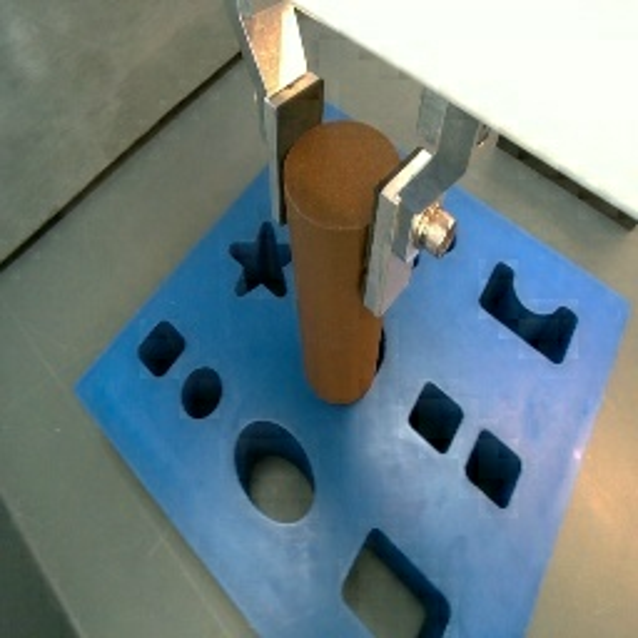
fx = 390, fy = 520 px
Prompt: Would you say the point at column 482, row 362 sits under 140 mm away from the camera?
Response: No.

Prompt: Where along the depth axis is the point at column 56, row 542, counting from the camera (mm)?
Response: 226 mm.

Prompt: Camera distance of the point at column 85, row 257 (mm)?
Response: 308 mm.

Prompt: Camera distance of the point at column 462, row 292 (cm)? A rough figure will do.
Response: 23 cm.

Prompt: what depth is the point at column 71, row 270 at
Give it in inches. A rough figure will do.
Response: 12 in.

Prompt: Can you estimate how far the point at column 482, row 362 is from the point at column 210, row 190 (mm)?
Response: 239 mm.

